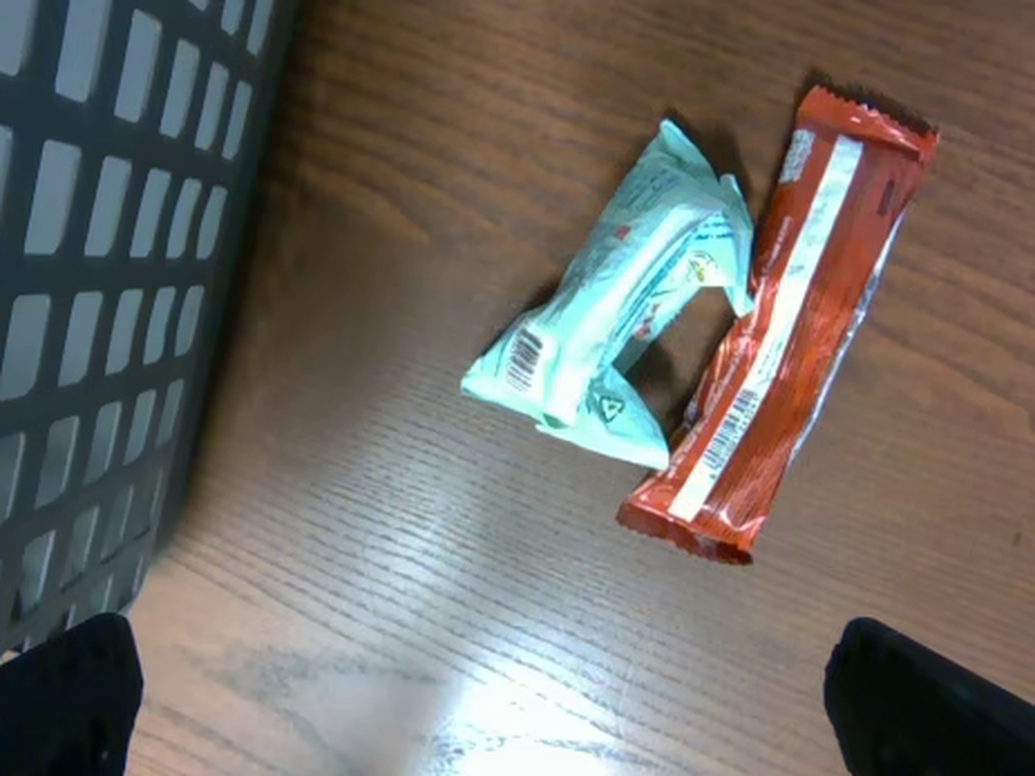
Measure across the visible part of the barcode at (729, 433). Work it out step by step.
True span ≈ 3.4 cm
Endpoints: (709, 472), (753, 389)
Span in the image = √((753 − 709)² + (472 − 389)²) = 94 px
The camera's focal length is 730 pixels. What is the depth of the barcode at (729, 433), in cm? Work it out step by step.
Depth = focal length × true span ÷ span in the image = 730 × 3.4 ÷ 94 = 26.4 cm
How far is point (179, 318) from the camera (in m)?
0.255
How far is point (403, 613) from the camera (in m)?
0.323
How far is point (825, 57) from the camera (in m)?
0.265
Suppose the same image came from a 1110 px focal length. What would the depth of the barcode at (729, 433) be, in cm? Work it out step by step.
Depth = focal length × true span ÷ span in the image = 1110 × 3.4 ÷ 94 = 40.1 cm
